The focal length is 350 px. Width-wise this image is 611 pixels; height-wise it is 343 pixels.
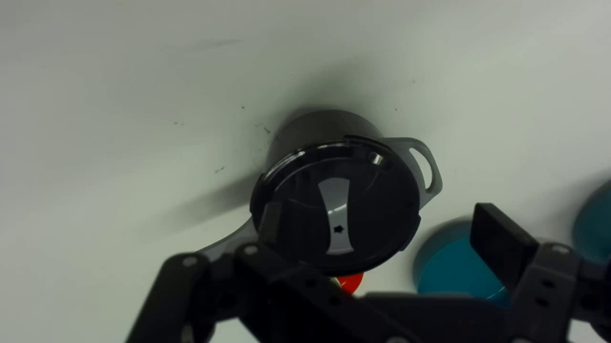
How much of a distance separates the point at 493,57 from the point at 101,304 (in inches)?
17.46

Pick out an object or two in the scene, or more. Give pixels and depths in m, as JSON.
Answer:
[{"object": "dark round lid", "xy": [336, 209], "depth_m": 0.229}]

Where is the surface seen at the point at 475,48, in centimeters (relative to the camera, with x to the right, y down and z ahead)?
(13.3, -9.8, 27.7)

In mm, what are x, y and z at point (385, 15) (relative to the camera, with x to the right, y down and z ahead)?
(59, -119, 267)

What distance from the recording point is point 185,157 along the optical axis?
1.011 feet

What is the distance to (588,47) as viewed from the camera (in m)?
0.278

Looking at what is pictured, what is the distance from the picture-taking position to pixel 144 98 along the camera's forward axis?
28.8cm

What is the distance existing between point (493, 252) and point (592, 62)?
0.798ft

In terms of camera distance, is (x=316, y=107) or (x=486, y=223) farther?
(x=316, y=107)

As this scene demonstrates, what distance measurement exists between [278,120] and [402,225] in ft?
0.437

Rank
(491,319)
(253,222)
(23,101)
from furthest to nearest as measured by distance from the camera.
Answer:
(23,101)
(253,222)
(491,319)

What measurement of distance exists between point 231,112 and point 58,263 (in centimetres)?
24.0

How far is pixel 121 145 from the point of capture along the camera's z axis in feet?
0.995

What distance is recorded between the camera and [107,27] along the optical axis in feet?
0.875

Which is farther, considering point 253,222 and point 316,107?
point 316,107

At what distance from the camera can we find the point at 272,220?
0.137m

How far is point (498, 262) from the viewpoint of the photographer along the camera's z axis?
0.449ft

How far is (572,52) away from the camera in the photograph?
11.02 inches
